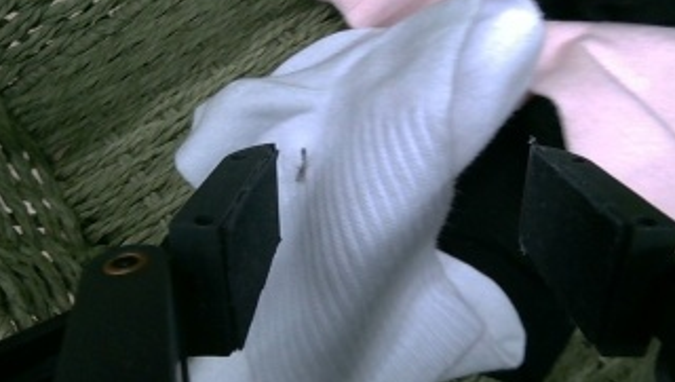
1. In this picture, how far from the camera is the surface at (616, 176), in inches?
5.3 inches
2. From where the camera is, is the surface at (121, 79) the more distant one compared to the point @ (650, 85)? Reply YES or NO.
YES
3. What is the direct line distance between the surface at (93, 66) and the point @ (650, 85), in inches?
8.2 inches
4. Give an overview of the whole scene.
Soft pieces of white, pink and black fabric lie together on a greenish-brown woven surface that looks like a basket. Two dark gripper jaws reach in from the left and right, with the white ribbed fabric between them.
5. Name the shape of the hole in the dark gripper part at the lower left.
Round
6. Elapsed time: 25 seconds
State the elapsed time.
25 seconds
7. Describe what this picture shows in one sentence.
A black gripper is positioned over a white ribbed piece of fabric, with pink and black fabric beside it on a woven surface.
